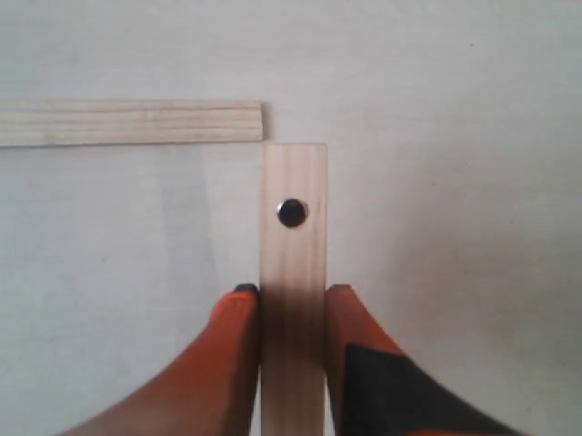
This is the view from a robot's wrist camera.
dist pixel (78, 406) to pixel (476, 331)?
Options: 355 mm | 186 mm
186 mm
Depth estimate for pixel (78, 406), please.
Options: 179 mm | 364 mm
179 mm
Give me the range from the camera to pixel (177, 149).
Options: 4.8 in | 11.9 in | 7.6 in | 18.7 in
7.6 in
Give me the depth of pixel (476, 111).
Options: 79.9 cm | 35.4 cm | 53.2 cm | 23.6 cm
23.6 cm
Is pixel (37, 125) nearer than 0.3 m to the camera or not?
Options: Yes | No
Yes
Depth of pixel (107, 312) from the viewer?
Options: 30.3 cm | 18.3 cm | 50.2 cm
18.3 cm
